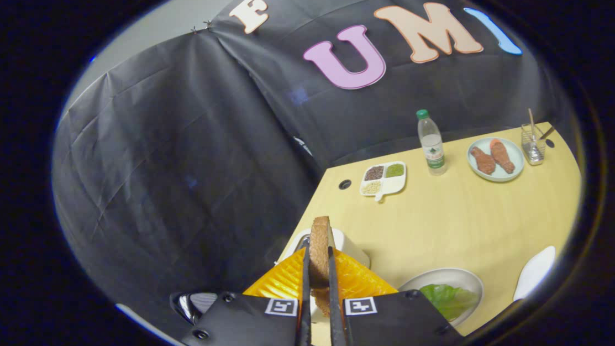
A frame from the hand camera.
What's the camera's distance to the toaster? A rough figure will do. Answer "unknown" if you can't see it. 12 inches.
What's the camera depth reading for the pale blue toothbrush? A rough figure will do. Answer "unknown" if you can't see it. unknown
